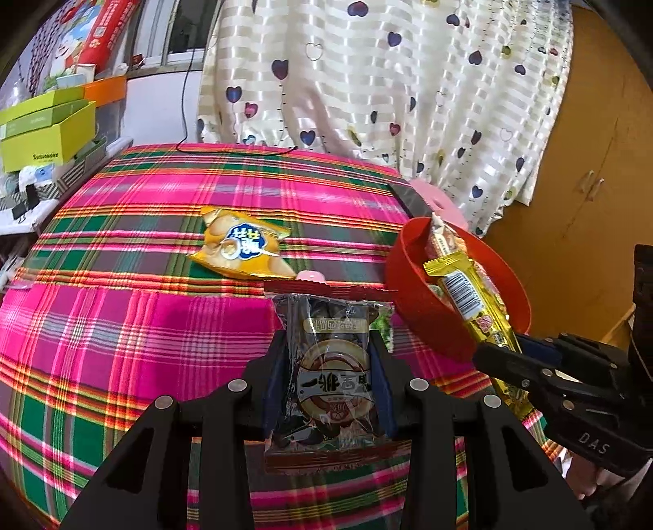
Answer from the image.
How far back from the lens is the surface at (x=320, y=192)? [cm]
43.6cm
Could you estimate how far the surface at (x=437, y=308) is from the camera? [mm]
220mm
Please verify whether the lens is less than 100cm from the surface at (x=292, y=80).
Yes
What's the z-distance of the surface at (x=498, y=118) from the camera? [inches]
23.9in
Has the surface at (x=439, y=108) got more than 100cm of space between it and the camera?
No
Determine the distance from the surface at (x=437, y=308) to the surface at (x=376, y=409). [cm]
15.9cm
